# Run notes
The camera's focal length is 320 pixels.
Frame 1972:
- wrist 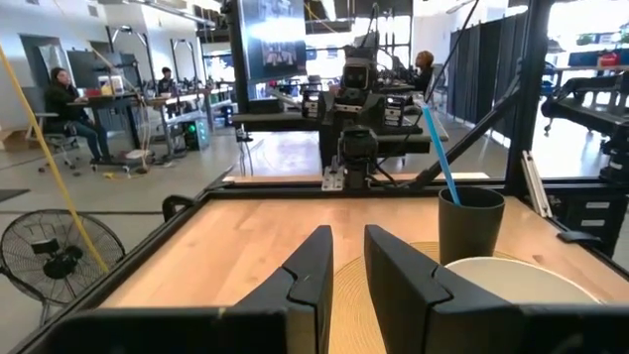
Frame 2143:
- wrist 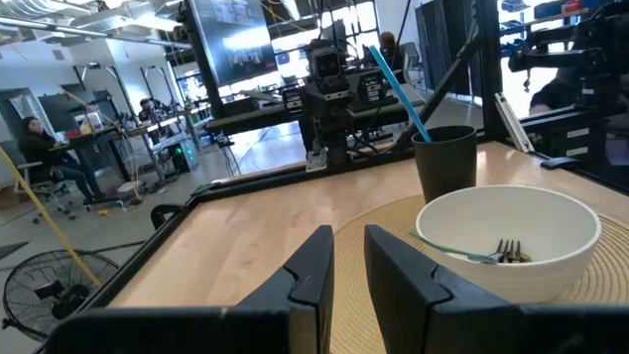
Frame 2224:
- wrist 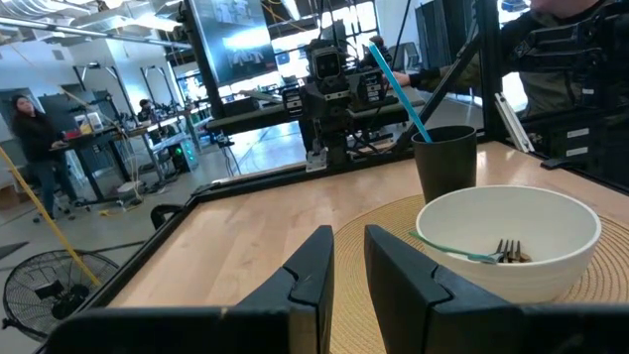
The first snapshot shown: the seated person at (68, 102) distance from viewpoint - 13 feet
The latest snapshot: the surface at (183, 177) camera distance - 15 feet
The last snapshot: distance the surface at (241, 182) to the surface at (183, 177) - 14 feet
